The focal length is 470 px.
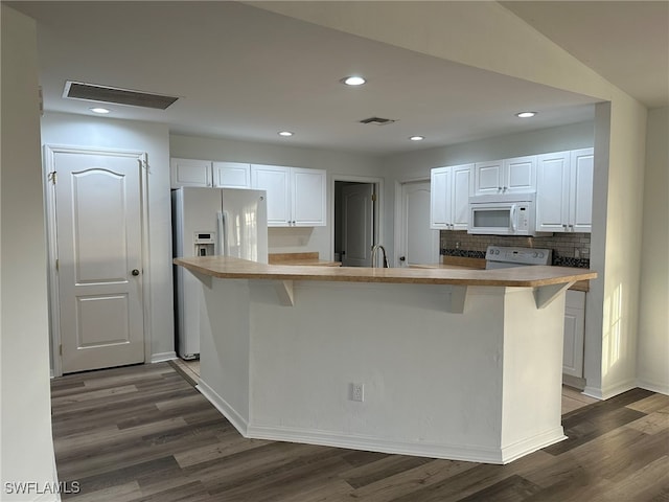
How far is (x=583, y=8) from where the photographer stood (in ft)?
8.66

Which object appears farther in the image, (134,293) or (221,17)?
(134,293)

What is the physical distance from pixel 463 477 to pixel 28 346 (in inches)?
88.8

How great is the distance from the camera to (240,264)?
10.4 feet

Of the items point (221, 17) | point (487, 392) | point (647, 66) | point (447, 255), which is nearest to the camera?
point (221, 17)

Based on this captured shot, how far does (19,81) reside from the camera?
207 cm

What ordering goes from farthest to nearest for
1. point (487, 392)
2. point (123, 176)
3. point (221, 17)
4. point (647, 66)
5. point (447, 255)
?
point (447, 255) → point (123, 176) → point (647, 66) → point (487, 392) → point (221, 17)

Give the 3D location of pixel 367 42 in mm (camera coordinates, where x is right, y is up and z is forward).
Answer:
(166, 1048, 2387)

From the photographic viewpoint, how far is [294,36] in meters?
2.31

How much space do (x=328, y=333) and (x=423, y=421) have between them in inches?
30.0

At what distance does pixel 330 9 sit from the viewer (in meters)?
2.21

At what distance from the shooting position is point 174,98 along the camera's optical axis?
11.5 ft

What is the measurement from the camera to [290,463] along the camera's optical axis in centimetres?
269

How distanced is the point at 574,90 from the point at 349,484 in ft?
9.73

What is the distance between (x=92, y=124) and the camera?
4176mm

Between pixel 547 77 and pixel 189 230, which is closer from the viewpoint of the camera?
pixel 547 77

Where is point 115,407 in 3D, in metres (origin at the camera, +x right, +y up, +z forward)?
(-1.62, -1.16, 3.51)

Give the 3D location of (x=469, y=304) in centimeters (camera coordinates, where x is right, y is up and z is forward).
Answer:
(77, -31, 270)

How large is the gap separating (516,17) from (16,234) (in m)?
2.95

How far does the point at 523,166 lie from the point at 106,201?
389 cm

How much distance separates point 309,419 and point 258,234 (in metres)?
2.44

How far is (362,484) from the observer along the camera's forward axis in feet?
8.14
